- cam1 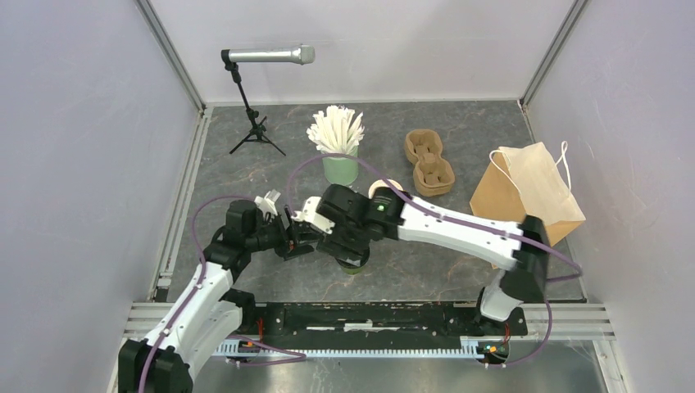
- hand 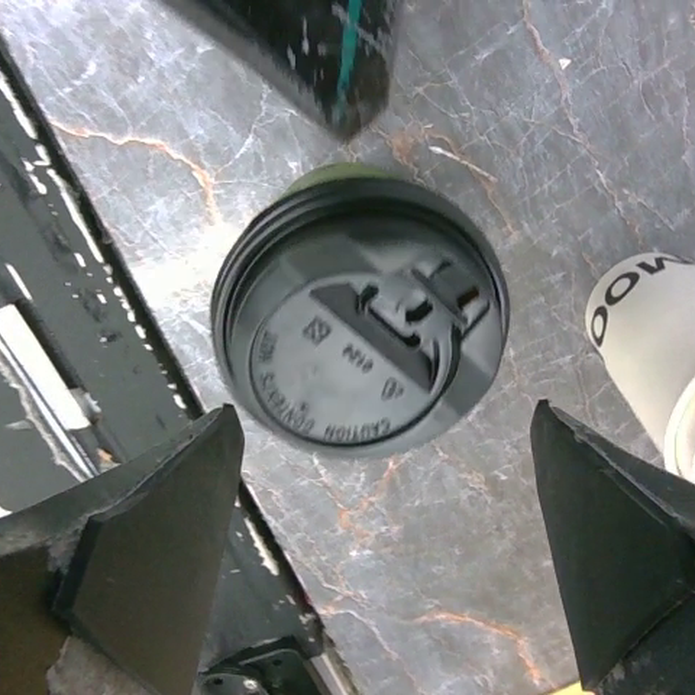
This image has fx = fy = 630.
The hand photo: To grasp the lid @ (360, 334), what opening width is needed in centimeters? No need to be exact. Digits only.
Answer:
8
